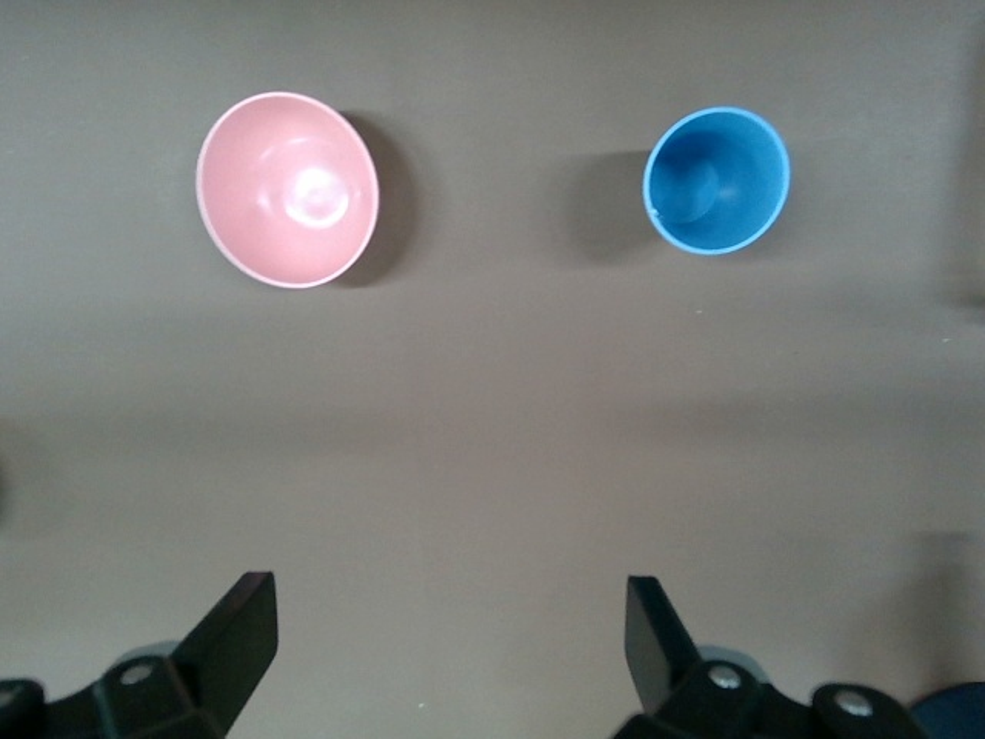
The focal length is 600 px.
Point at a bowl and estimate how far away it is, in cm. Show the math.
Position in the image: (285, 176)
Edge pixels: (287, 93), (287, 287)
Span in pixels = 287 - 93 = 194 px
Physical span: about 13.7 cm
Distance = focal length * physical span / span in pixels = 600 * 13.7 / 194 = 42.4 cm
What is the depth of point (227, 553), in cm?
57.9
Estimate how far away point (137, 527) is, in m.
0.581
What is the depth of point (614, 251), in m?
0.465
